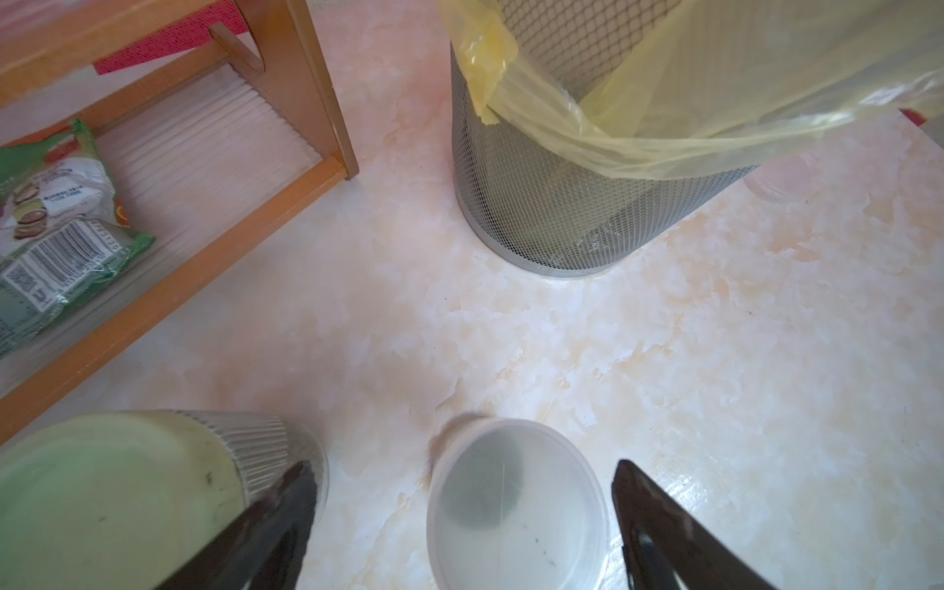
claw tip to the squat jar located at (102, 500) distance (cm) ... 11
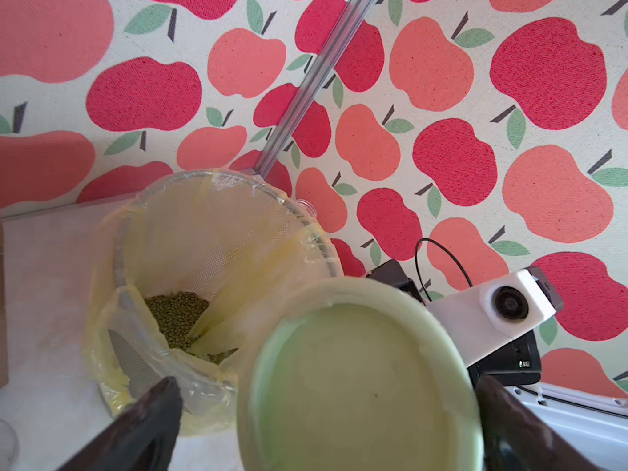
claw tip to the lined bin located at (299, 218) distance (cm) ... 31
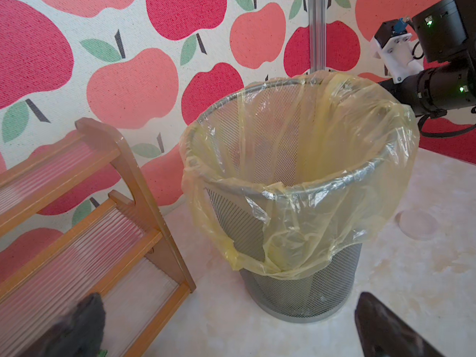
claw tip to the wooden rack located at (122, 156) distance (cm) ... 23
